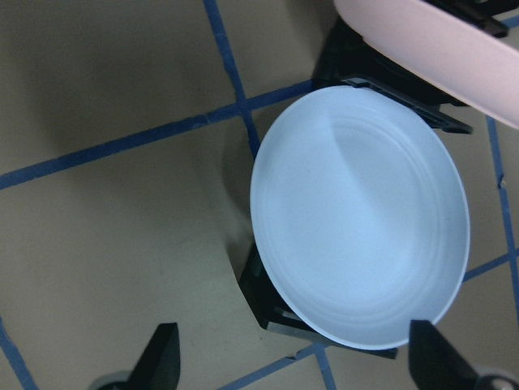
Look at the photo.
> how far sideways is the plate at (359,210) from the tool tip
71 millimetres to the right
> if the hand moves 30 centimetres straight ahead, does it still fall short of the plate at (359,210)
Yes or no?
no
